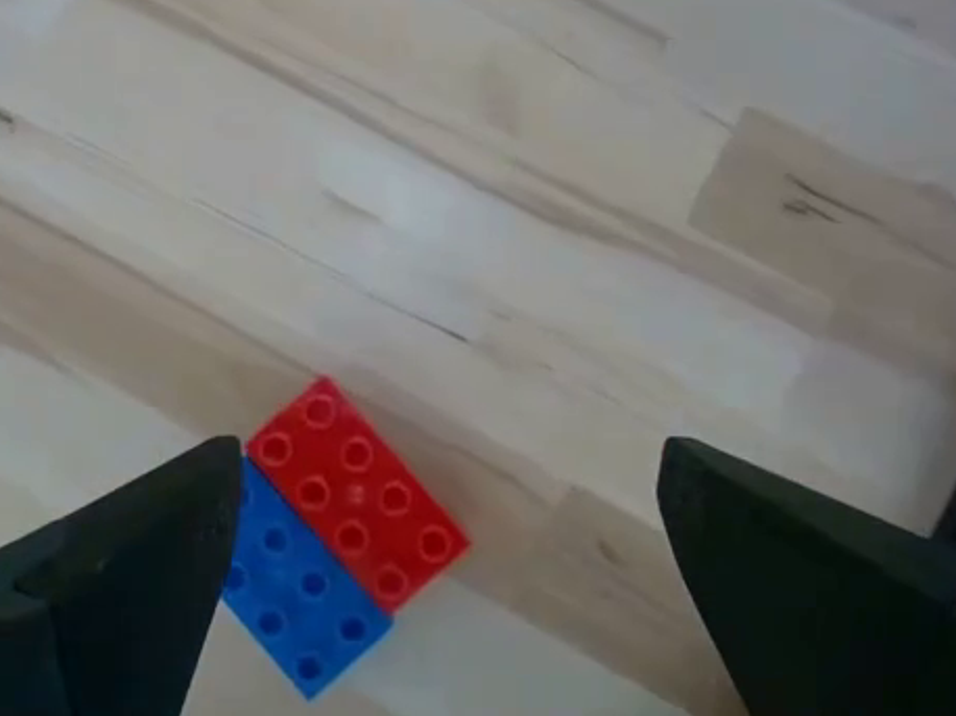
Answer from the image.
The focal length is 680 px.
If the blue block seen at column 314, row 621 swapped spots with whatever lies at the centre of the frame, would the centre item head right or left?
1. right
2. left
Answer:
2
Suppose the picture is drawn on a screen starting at its bottom row. Which shows up first, the blue block seen at column 314, row 621 or the red block seen at column 320, row 451?
1. the red block
2. the blue block
Answer:
2
